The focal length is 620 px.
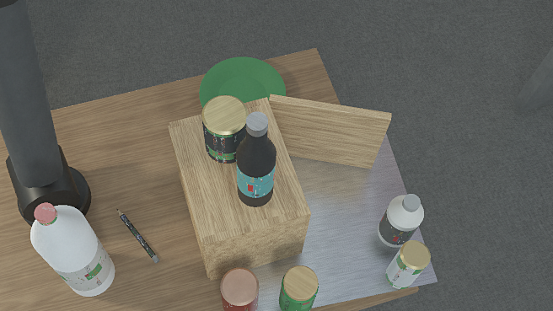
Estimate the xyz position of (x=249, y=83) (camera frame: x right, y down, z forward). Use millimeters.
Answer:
(-61, -160, 1381)

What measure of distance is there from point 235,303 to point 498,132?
1.55m

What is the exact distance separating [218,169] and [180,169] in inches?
2.54

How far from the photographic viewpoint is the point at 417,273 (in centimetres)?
109.2

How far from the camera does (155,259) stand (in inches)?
46.52

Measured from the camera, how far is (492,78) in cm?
238.3

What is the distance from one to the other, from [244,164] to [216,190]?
15.2cm

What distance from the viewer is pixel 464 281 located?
2.02 m

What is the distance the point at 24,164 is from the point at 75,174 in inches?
8.29

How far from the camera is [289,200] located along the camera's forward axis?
3.392 feet

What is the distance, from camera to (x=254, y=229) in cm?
100.7

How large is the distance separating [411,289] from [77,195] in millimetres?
651

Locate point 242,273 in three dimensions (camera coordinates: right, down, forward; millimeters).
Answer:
(-58, 201, 1060)

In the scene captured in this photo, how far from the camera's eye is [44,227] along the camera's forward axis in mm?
913

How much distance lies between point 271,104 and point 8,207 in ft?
1.88

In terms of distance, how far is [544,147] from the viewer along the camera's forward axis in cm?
225.5

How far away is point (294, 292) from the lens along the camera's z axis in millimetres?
1036

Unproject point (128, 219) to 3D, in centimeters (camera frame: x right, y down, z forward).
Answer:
(-29.3, 12.7, 122.1)
